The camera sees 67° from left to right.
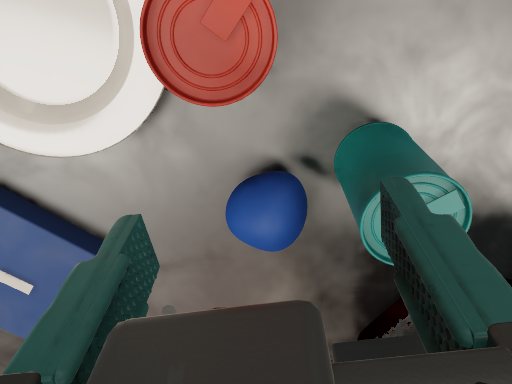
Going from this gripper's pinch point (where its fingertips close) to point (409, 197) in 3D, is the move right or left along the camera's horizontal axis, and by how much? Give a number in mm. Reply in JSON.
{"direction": "right", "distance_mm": 50}

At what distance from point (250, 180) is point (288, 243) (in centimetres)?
5.3

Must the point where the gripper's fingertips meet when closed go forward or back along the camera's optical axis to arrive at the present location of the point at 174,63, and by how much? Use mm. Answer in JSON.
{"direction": "forward", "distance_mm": 22}

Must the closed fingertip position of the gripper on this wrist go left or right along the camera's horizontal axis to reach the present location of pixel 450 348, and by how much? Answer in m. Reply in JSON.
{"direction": "right", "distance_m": 0.046}

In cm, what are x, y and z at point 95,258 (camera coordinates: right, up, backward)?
(-5.4, -2.3, -13.0)

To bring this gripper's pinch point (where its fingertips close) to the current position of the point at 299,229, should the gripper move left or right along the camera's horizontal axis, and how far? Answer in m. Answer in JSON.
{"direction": "right", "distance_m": 0.028}

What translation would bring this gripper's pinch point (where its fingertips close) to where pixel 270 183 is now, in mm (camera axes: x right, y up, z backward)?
(7, 20, -107)

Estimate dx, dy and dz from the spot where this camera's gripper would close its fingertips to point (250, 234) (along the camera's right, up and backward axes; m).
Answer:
(-0.006, -0.015, -0.105)

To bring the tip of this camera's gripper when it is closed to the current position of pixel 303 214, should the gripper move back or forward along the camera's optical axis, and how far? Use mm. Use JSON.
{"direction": "forward", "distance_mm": 111}

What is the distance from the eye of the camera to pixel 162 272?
0.348 m

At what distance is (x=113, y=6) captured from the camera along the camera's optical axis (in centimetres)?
24.2

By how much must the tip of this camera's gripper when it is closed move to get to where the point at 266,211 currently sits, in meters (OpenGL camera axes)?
(0.004, 0.001, -0.098)

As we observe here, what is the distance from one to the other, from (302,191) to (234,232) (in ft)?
0.186

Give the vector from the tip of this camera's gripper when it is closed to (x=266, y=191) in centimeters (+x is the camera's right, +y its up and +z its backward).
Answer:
(0.5, 1.4, -10.4)

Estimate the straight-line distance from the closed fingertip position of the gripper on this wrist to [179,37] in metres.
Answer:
0.093

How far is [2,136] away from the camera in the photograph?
0.897 feet

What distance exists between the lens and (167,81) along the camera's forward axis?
18.3 centimetres

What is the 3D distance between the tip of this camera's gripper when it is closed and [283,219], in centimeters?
9.9

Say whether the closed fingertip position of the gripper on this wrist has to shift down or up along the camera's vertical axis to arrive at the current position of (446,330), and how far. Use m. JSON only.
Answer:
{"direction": "down", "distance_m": 0.021}

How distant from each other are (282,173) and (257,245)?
5.4 cm
